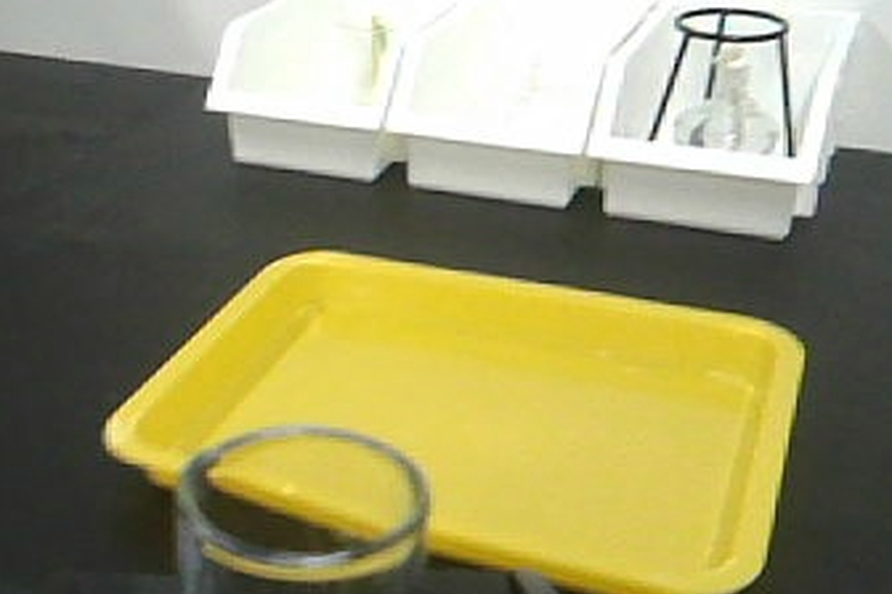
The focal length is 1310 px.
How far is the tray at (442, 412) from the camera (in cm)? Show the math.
Real size ≈ 33.6 cm
Endpoints: (172, 359), (779, 478)
Size in the image = √((779 − 172)² + (478 − 359)²) = 619 px
Distance = focal length × real size ÷ size in the image = 1310 × 33.6 ÷ 619 = 71.1 cm
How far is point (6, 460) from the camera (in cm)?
73.7
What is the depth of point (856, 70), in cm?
109.3
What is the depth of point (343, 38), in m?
1.24
